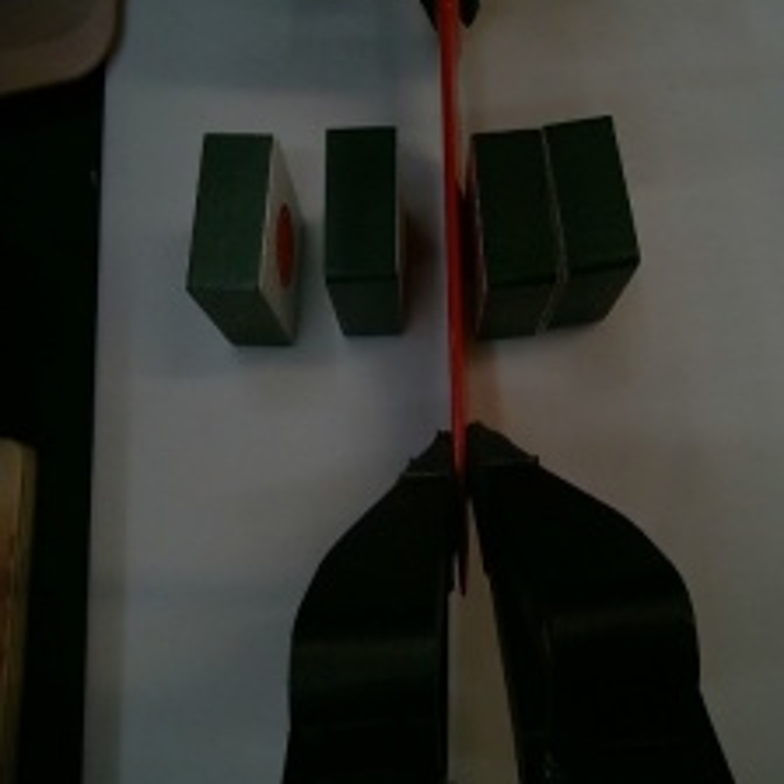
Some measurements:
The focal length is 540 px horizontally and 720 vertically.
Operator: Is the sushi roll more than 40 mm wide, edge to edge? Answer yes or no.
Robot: no
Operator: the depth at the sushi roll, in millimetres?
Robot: 152 mm
